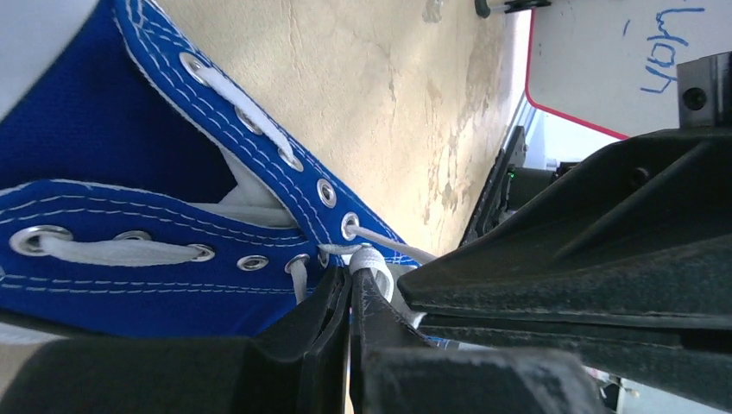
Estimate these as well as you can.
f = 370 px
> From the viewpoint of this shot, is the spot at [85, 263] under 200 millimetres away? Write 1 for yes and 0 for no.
1
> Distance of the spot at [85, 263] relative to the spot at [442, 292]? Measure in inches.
3.4 inches
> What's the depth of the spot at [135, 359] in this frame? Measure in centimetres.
3.2 centimetres
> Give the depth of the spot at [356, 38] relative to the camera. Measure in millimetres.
211 millimetres
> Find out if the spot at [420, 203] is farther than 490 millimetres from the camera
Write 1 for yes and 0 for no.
0
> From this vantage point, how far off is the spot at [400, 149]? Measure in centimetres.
27.7 centimetres
